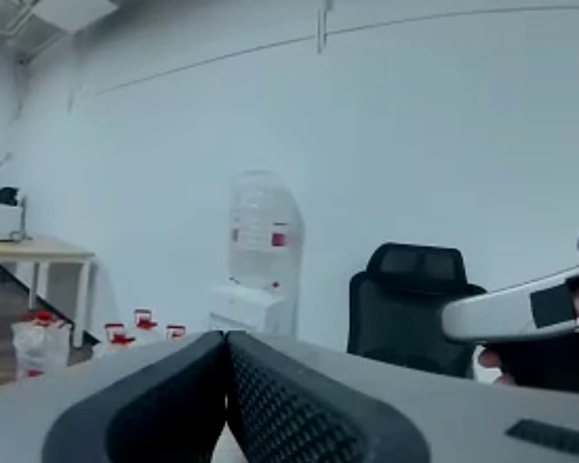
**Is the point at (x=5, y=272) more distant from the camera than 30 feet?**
Nope.

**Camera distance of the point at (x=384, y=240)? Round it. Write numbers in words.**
Five feet.

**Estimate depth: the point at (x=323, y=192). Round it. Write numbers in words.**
Six feet.

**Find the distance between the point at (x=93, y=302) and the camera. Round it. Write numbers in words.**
Eight feet.

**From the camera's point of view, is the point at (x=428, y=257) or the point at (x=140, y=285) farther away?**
The point at (x=140, y=285).

